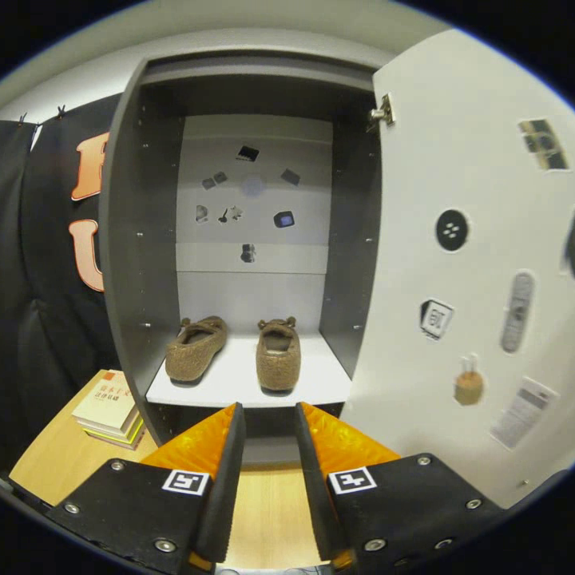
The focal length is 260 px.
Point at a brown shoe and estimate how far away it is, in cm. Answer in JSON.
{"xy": [279, 338], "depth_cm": 45.9}
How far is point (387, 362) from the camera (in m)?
0.283
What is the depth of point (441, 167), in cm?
17.0
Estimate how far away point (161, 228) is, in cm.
44.7
